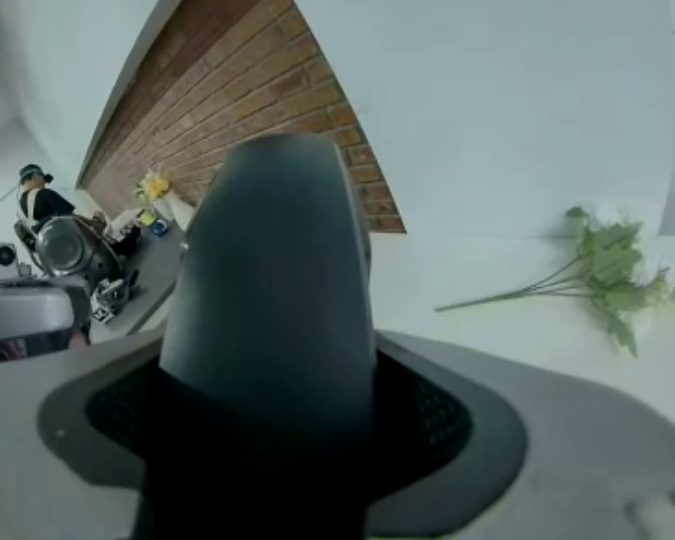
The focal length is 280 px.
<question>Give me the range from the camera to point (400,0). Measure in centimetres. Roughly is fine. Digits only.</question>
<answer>22</answer>
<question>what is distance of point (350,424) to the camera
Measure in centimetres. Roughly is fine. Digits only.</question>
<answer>8</answer>
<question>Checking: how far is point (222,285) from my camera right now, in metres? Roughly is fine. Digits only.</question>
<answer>0.08</answer>
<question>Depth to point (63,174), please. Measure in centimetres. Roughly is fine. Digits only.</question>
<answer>278</answer>
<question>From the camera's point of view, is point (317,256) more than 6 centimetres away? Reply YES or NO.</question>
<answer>YES</answer>
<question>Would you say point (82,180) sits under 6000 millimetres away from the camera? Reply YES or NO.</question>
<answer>YES</answer>
